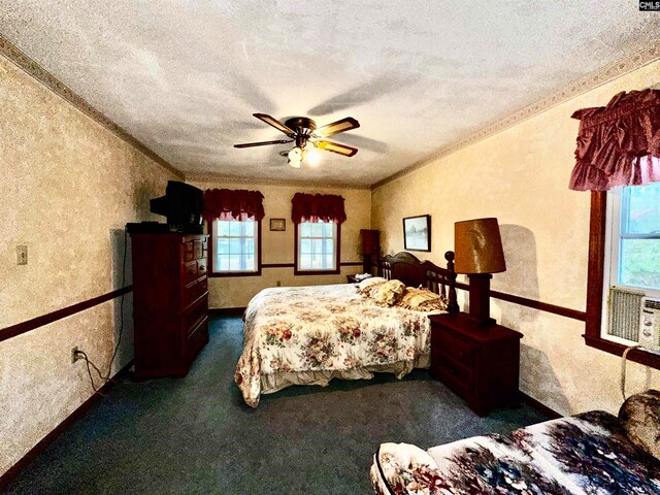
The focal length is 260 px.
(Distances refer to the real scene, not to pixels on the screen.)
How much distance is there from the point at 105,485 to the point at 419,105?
330 centimetres

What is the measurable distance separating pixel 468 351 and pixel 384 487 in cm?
153

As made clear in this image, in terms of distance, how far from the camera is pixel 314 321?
2.51 meters

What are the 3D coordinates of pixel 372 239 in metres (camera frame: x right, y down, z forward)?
(0.83, -0.15, 5.04)

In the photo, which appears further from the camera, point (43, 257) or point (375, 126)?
point (375, 126)

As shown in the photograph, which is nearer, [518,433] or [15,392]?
[518,433]

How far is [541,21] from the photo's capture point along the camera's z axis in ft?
4.27

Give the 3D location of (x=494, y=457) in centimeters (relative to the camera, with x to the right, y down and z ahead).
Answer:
(71, 90, 112)

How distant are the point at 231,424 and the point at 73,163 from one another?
237 centimetres

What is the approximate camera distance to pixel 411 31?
4.50ft

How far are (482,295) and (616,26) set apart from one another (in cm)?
186

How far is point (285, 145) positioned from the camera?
3.12 metres

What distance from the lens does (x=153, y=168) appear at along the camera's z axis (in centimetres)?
346

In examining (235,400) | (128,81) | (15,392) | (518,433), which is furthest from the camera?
(235,400)

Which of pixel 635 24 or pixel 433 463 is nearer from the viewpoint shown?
pixel 433 463

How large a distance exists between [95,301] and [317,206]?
3.50m

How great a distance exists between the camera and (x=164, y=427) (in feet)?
6.35

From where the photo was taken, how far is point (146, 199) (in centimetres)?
333

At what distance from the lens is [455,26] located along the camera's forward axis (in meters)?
1.34

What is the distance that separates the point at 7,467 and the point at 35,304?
0.92 metres

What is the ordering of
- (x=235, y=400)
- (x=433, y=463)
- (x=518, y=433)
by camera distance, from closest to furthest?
(x=433, y=463), (x=518, y=433), (x=235, y=400)

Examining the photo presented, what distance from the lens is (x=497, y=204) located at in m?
2.52

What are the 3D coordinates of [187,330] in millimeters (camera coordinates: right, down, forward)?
(-1522, 885, 2785)
